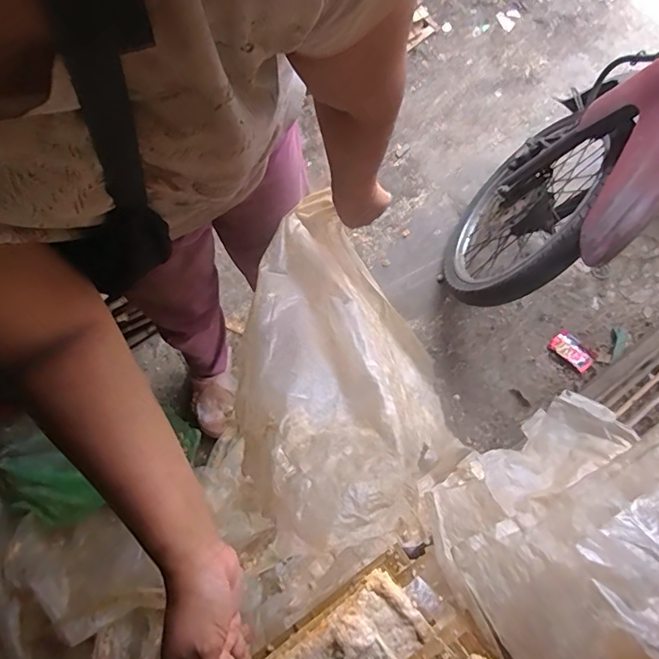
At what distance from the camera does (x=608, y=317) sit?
1.382 m

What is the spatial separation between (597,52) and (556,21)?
24.2 cm

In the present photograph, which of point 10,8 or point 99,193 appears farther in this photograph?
point 99,193

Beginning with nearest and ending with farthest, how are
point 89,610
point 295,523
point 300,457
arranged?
point 295,523 → point 300,457 → point 89,610

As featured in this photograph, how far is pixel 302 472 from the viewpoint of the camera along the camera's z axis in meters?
0.460

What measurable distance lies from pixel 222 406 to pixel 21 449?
49.2cm

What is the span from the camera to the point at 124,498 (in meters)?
0.375

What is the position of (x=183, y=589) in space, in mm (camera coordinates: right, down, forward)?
(-112, 200, 363)

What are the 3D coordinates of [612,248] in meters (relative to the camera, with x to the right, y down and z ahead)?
(0.534, -0.153, 0.891)

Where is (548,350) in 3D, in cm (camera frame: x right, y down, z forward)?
(61.5, 6.0, 132.5)

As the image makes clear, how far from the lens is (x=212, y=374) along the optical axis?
117.0cm

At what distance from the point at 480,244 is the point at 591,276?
0.387m

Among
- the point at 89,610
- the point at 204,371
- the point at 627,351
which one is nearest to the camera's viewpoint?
the point at 89,610

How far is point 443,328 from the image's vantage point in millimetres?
1328

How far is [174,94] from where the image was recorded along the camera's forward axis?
0.231m

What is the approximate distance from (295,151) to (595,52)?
1690 millimetres

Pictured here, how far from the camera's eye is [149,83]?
0.225 meters

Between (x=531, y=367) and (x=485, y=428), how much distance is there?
0.232 metres

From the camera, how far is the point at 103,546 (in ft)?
3.447

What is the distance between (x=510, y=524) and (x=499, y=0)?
7.179 feet

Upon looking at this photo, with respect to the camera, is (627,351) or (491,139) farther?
(491,139)

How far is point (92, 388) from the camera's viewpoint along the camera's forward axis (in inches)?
14.44

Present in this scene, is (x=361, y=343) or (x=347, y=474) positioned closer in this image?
(x=347, y=474)
